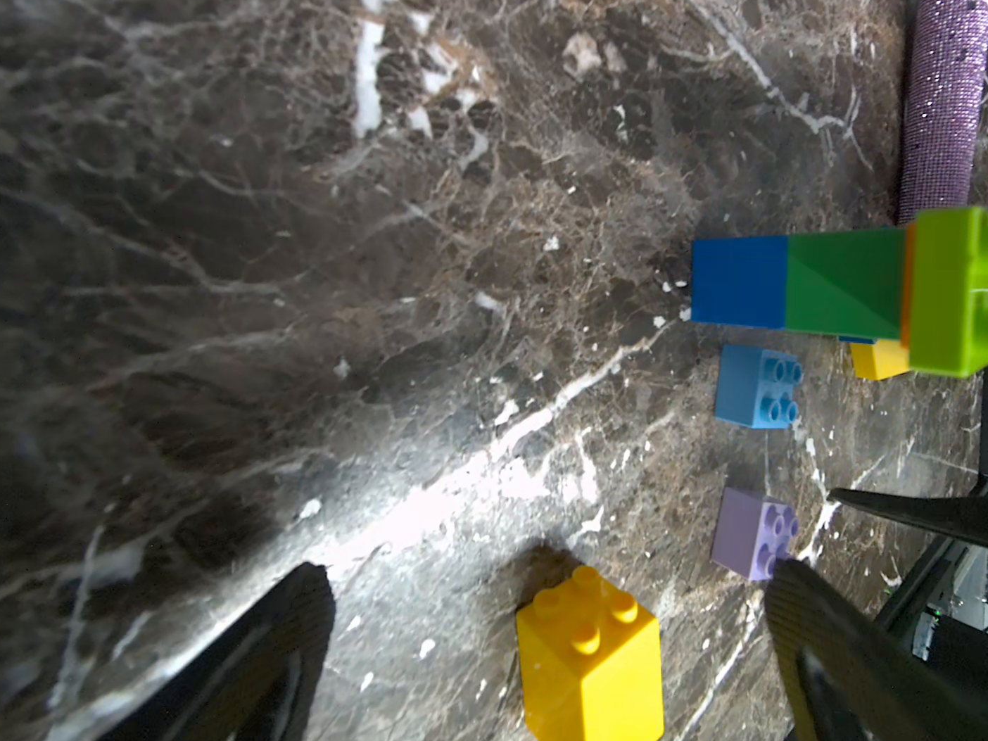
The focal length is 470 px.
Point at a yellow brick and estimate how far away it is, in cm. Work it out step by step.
Location: (588, 637)
Endpoints: (520, 661), (660, 654)
Span in the image = √((660 - 520)² + (661 - 654)²) = 140 px
True span ≈ 4.3 cm
Distance = focal length · true span / span in the image = 470 · 4.3 / 140 = 14.4 cm
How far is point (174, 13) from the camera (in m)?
0.092
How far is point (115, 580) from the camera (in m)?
0.091
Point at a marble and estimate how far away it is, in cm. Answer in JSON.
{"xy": [307, 176], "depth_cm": 10.8}
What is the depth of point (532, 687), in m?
0.148
